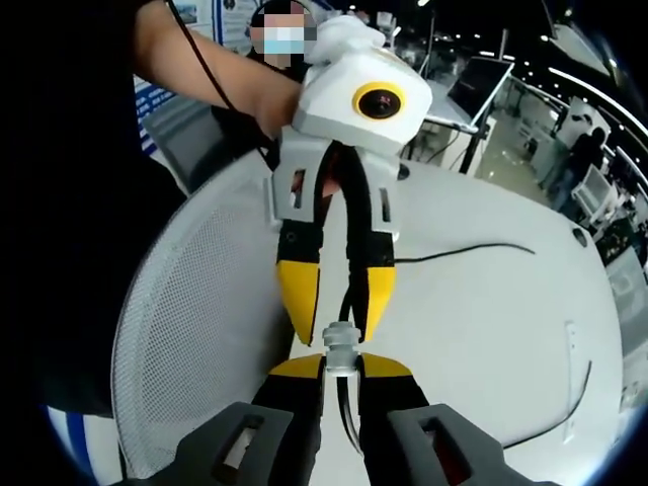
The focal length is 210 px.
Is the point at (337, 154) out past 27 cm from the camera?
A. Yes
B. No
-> B
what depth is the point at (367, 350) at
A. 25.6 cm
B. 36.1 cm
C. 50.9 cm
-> A
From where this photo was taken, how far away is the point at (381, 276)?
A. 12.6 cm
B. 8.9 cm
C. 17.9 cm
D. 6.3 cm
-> A
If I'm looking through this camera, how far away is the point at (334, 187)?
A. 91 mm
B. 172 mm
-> B
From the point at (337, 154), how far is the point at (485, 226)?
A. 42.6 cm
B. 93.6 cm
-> A
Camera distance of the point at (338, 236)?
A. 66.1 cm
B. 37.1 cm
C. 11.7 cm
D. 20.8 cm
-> B
